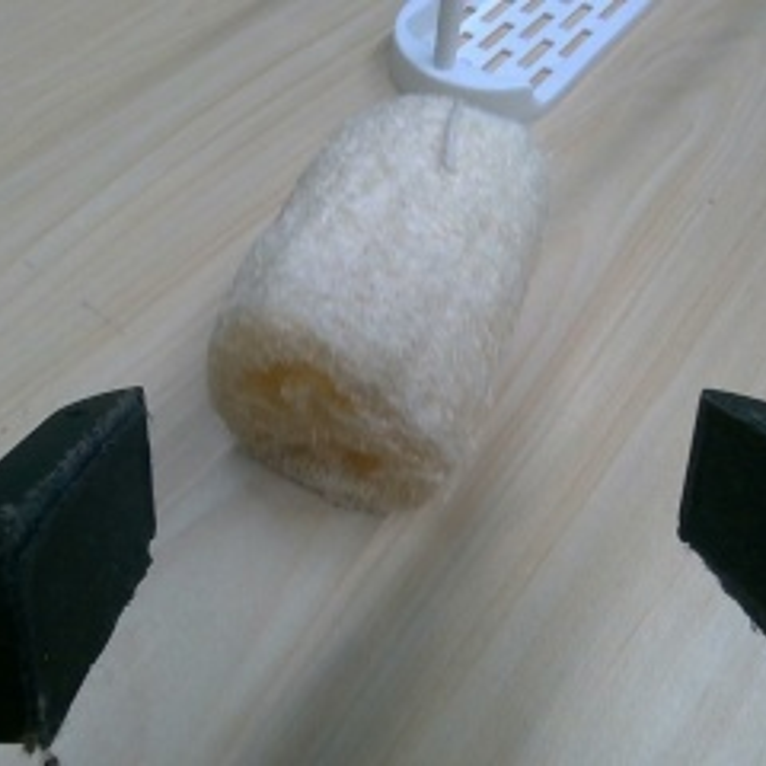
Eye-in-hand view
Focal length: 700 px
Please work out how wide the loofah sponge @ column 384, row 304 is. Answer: About 5.6 cm across.
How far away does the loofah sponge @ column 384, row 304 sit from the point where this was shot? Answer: Roughly 13.3 cm.
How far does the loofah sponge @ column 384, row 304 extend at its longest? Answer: Estimated 9.9 cm.
